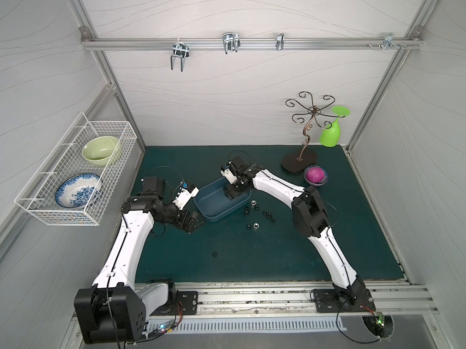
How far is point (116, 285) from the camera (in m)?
0.401
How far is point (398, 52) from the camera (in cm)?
86.1
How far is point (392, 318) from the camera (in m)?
0.723
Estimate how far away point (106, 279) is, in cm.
40.7
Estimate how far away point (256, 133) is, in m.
1.195
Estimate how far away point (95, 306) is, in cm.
41.9
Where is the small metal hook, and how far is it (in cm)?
(279, 44), 79.0 cm
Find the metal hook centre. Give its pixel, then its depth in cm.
(231, 44), 76.7 cm
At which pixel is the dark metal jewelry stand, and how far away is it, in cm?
(294, 165), 113.6 cm
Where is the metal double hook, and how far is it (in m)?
(180, 50), 0.798 m
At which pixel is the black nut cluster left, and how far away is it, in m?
(247, 213), 0.964 m
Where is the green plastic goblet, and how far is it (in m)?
(329, 137), 0.967 m
